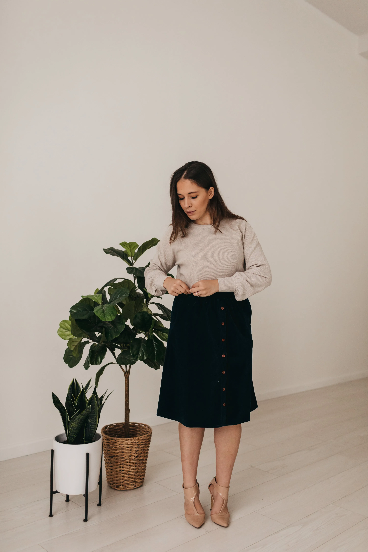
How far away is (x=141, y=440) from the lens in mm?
1977

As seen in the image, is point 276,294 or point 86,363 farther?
point 276,294

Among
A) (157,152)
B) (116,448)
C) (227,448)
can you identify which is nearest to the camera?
(227,448)

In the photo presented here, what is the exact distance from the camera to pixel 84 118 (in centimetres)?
255

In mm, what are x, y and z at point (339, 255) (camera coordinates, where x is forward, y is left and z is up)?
(4270, -1429, 186)

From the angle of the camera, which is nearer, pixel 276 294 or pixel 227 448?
pixel 227 448

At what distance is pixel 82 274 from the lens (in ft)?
8.43

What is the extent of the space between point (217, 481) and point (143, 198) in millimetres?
1714

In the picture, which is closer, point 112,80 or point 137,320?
point 137,320

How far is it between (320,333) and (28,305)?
8.68 feet

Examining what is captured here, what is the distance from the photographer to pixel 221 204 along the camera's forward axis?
171 centimetres

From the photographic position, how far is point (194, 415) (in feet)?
5.26

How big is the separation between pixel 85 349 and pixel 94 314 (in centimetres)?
76

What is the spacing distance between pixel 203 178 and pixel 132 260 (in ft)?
1.95

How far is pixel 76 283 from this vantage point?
254 cm

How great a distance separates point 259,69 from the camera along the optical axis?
139 inches

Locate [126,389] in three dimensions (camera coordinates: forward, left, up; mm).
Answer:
(2082, 258, -509)

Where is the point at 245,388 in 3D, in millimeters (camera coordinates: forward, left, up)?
(1644, -217, -400)

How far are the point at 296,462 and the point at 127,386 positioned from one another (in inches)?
36.8

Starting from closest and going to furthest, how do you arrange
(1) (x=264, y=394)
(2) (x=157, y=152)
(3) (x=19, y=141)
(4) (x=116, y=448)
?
(4) (x=116, y=448) < (3) (x=19, y=141) < (2) (x=157, y=152) < (1) (x=264, y=394)

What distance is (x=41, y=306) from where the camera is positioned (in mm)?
2412

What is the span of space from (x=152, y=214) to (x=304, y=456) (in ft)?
5.31

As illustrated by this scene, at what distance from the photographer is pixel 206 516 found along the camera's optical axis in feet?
5.71
